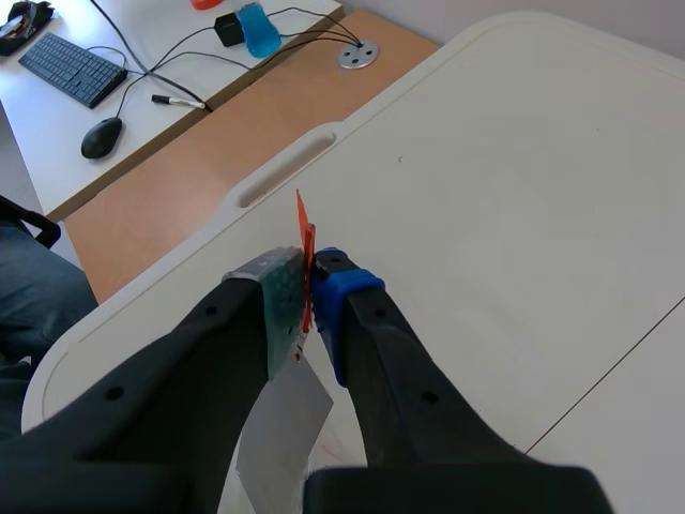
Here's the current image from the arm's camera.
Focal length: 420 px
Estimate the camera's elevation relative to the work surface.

The camera is at 25 cm.

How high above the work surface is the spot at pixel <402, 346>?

It's 18 cm up.

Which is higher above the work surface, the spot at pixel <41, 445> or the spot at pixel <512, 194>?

The spot at pixel <41, 445> is higher.

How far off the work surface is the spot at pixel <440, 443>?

Its height is 19 cm.

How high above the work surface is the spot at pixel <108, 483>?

Its height is 21 cm.

